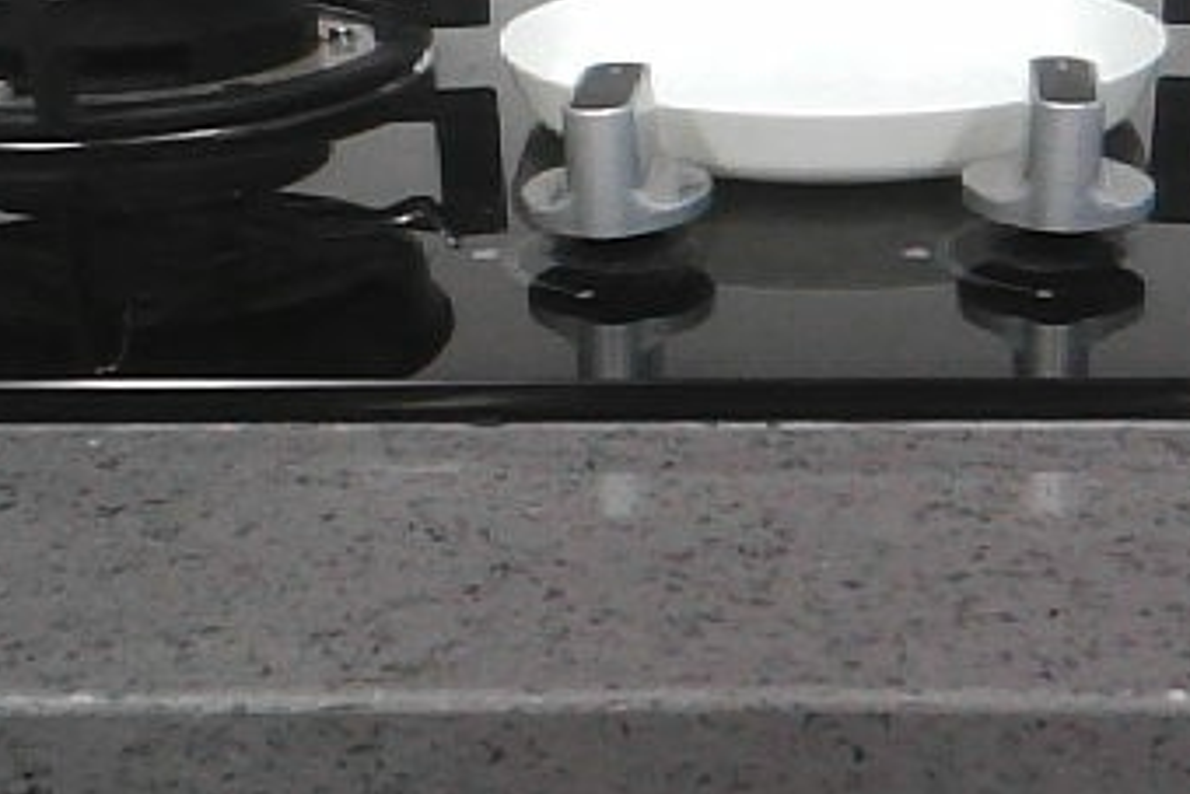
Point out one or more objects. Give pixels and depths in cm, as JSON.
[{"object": "white round plate", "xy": [729, 47], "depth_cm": 55.8}, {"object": "black glass gas cooktop", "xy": [617, 288], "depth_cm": 36.0}]
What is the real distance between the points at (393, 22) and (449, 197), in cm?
5.9
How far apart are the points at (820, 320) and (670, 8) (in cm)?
32.7
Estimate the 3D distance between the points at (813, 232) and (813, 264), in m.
0.008
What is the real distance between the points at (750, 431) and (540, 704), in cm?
9.0
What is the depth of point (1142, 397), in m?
0.311
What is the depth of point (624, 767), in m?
0.237
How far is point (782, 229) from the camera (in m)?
0.412
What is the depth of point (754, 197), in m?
0.413
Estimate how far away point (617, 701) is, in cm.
23.5
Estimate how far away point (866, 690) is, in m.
0.235
